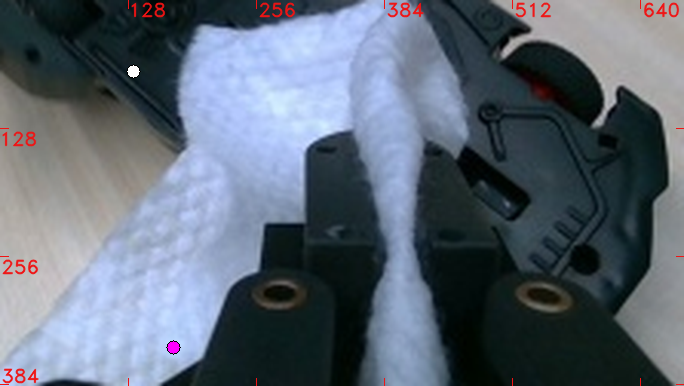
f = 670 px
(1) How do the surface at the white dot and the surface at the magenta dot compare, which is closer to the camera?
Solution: the surface at the magenta dot
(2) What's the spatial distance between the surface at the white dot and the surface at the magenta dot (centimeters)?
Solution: 7.3 cm
